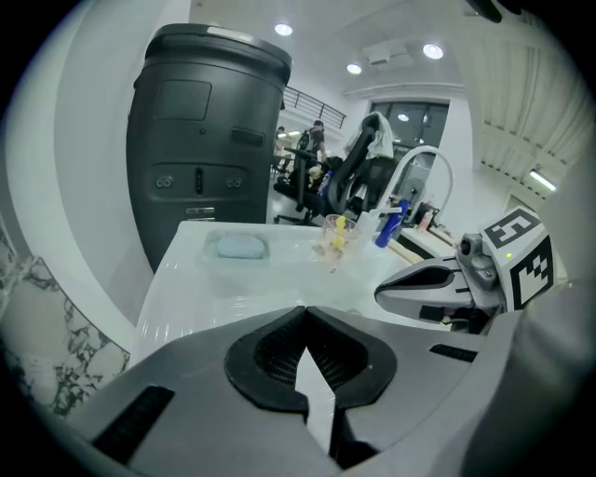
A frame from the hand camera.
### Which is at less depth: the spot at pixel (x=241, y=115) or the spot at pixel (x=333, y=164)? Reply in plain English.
Between the spot at pixel (x=241, y=115) and the spot at pixel (x=333, y=164), the one more in the foreground is the spot at pixel (x=241, y=115).

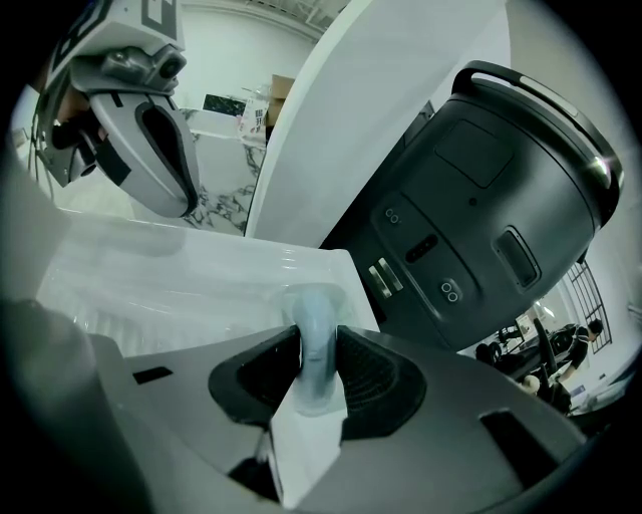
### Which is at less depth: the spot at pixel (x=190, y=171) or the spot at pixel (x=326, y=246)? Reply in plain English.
Between the spot at pixel (x=190, y=171) and the spot at pixel (x=326, y=246), the one more in the foreground is the spot at pixel (x=190, y=171).

